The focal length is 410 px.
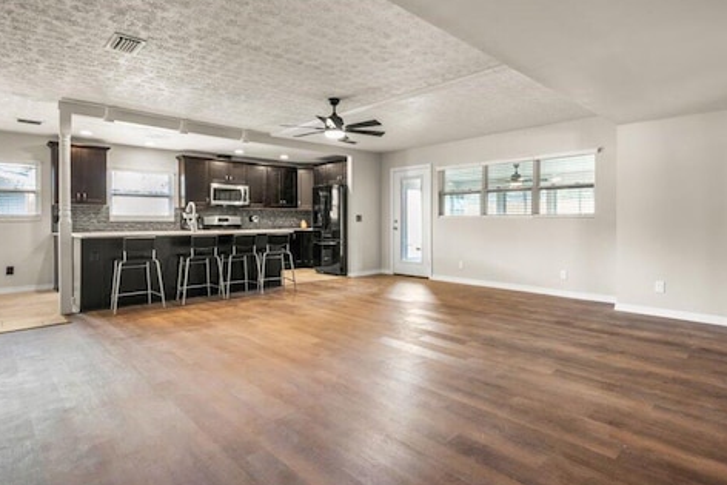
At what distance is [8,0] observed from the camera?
9.31 feet

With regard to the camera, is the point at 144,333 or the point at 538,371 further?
the point at 144,333

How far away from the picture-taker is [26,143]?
7311mm

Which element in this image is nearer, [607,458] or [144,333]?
[607,458]

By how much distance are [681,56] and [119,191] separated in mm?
8793

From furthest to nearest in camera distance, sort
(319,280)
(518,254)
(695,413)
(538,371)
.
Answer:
(319,280), (518,254), (538,371), (695,413)

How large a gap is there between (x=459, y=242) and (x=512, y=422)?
5.25 m

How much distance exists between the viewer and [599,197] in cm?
550

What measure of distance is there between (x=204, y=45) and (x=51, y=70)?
5.98 feet

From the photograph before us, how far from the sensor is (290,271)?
9582 mm

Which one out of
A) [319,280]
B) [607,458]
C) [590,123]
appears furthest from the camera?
[319,280]

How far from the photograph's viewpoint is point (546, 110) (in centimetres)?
510

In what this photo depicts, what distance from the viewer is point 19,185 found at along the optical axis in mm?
7339

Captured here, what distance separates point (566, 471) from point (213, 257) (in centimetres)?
560

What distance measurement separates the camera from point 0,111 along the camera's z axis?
5.79m

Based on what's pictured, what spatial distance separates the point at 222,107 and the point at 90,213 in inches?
161

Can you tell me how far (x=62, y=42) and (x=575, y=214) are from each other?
616 centimetres

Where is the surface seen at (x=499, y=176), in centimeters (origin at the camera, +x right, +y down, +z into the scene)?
(235, -115, 678)

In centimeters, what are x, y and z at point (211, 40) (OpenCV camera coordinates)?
(-121, -164, 334)

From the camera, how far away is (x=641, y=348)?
355 centimetres

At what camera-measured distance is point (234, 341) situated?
4110 mm

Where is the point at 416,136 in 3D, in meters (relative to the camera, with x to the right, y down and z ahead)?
(0.94, -1.86, 6.95)

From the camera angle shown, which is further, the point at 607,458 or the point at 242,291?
the point at 242,291
